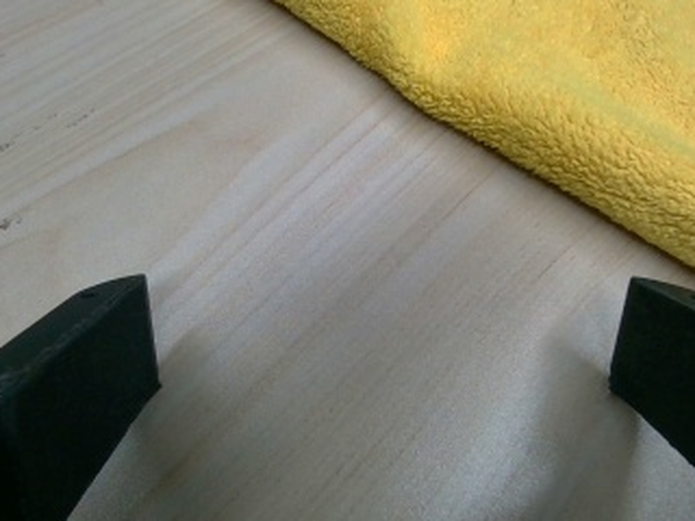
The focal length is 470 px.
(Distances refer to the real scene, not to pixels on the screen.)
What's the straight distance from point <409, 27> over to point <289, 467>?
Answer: 117 mm
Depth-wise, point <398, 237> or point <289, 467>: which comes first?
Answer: point <289, 467>
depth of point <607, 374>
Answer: 98 mm
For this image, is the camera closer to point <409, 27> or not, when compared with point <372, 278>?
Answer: no
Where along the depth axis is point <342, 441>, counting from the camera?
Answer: 92 mm
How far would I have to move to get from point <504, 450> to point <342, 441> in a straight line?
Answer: 32 mm
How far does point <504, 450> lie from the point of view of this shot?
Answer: 91 mm
